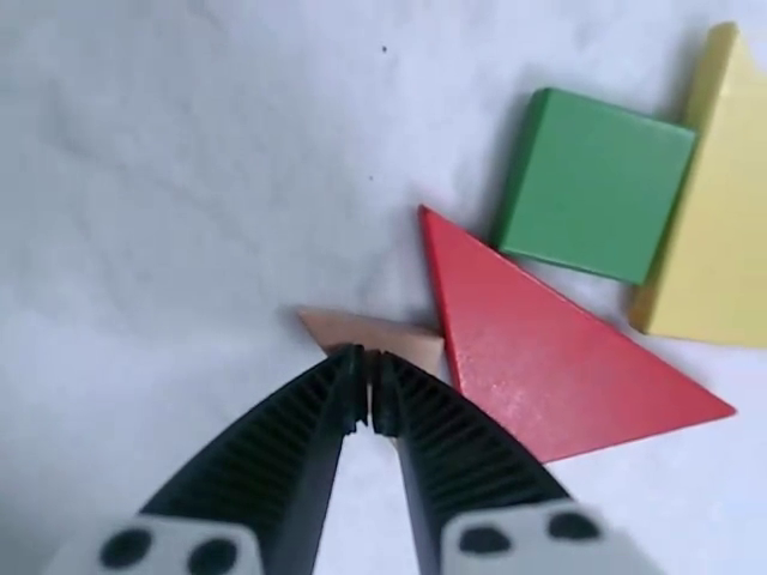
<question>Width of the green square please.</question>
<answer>roughly 3.6 cm</answer>
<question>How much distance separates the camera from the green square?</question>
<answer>Around 11.4 cm.</answer>
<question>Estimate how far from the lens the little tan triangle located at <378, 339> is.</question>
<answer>Roughly 12.4 cm.</answer>
